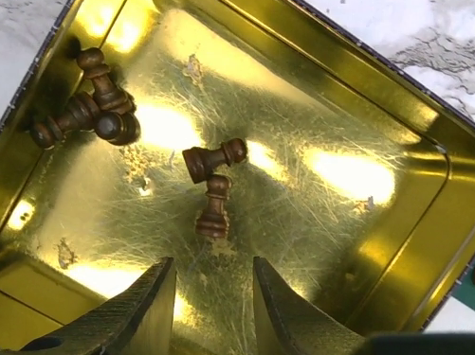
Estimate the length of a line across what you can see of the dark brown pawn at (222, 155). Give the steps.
Real size ≈ 2.8 cm
Edges: (187, 167), (247, 148)
Apparent size = √((247 − 187)² + (167 − 148)²) = 63 px
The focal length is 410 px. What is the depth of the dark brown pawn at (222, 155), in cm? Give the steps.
Distance = focal length × real size ÷ apparent size = 410 × 2.8 ÷ 63 = 18.2 cm
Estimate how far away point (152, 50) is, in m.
0.183
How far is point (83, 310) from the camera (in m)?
0.197
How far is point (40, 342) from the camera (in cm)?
7.3
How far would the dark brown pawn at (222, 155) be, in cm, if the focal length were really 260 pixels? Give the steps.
Distance = focal length × real size ÷ apparent size = 260 × 2.8 ÷ 63 = 11.6 cm
